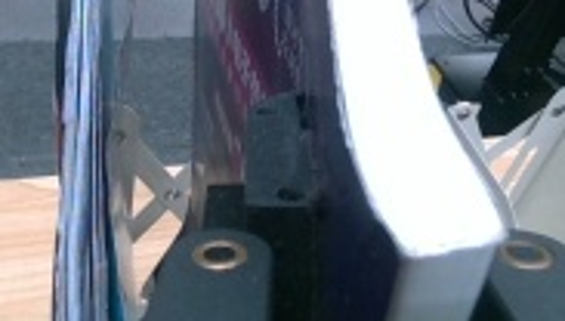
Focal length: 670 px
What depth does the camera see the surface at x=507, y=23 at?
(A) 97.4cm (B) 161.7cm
(B)
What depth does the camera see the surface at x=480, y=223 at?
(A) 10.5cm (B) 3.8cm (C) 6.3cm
(C)
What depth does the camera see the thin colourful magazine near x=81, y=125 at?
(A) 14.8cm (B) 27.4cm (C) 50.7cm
(A)
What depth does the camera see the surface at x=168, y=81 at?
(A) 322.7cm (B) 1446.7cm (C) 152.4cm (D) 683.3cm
(C)
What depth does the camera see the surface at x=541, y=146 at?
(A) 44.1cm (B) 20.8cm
(A)
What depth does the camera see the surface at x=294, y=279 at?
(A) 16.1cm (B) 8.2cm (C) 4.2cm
(B)
